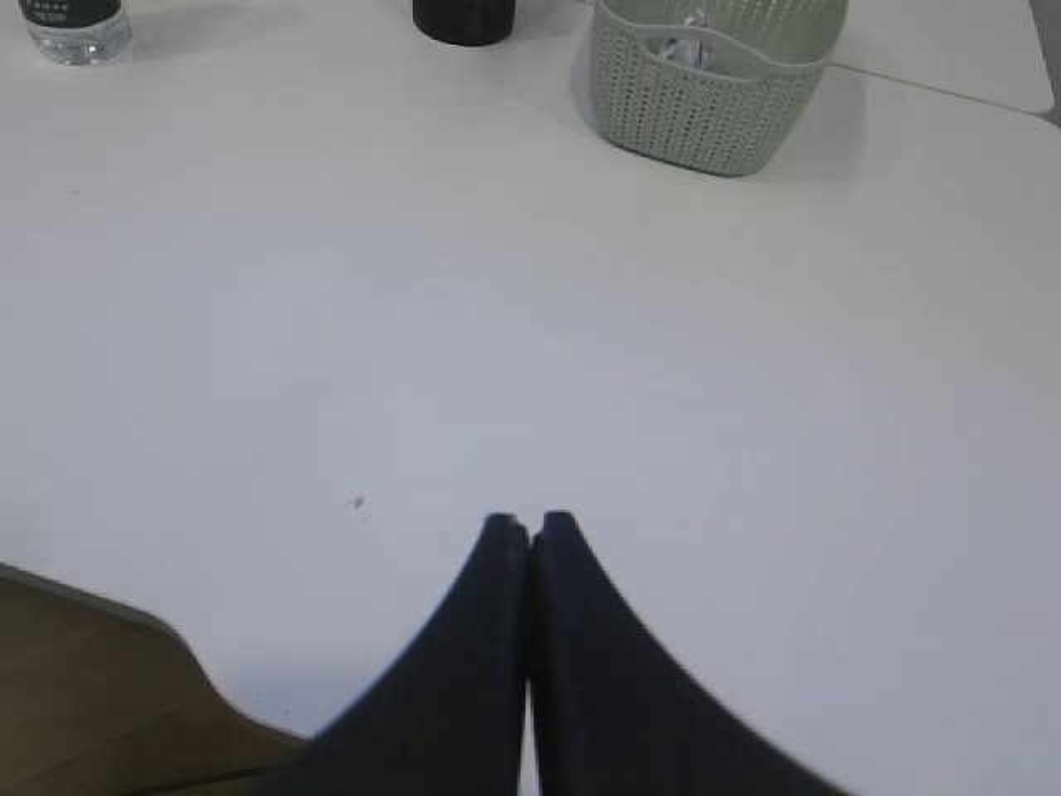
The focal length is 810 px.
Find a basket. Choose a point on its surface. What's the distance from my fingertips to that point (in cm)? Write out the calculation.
Where the fingertips would meet: pixel (526, 537), depth ≈ 12.1 cm
Basket: pixel (712, 83), depth ≈ 48.1 cm
Ahead = object depth − fingertip depth = 48.1 − 12.1 = 36.0 cm
Right of the fingertips ≈ 10.6 cm
Down from the fingertips ≈ -19.2 cm
Straight-line distance = √(ahead² + right² + down²) = √(36.0² + 10.6² + (-19.2)²) = 42.2 cm
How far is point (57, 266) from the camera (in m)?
0.430
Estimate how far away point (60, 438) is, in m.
0.368
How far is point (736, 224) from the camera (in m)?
0.512
